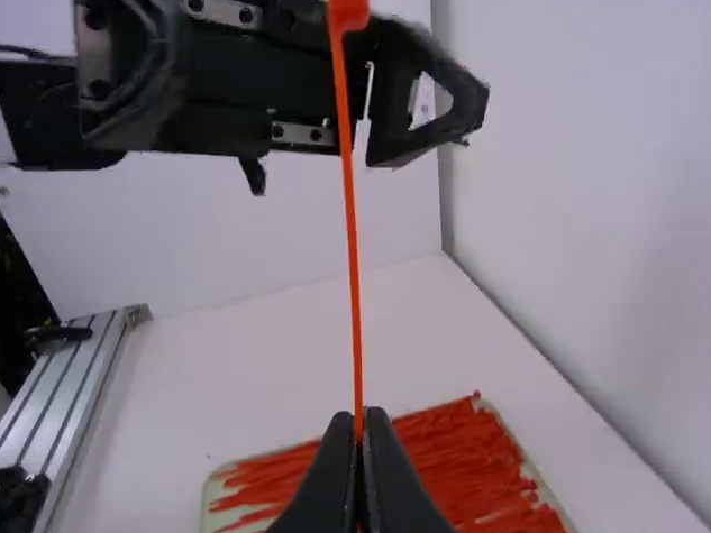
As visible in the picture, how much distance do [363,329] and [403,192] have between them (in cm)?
29.1

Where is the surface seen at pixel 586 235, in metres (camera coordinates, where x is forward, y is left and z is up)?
(0.535, -0.283, 0.038)

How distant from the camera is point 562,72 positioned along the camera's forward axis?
0.514 metres

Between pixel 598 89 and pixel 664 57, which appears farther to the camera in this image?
pixel 598 89

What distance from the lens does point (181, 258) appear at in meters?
0.824

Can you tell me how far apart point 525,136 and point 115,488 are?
0.704 m

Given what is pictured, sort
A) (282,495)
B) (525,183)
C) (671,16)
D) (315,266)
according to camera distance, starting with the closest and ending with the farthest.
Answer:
(671,16) → (282,495) → (525,183) → (315,266)

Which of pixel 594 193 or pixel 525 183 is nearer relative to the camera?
pixel 594 193

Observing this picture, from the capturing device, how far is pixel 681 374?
1.448 feet

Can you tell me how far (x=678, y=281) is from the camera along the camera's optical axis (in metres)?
0.422

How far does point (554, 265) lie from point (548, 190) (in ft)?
0.347

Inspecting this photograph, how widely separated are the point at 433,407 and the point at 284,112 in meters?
0.477

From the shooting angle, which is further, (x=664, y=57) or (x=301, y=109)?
(x=664, y=57)

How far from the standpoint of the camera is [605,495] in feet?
1.503

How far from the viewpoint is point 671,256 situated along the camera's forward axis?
42.5cm

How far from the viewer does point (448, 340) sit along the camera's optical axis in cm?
70.5

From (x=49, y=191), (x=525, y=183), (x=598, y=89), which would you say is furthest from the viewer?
(x=49, y=191)

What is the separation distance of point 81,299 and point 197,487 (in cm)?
48.0

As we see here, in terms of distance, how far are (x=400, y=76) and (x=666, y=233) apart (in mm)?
370

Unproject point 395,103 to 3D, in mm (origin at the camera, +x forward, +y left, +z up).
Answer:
(195, -18, 72)

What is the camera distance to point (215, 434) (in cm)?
59.2

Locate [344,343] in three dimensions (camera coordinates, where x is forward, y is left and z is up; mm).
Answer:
(729, 18, -128)

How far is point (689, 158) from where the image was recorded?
0.387 metres
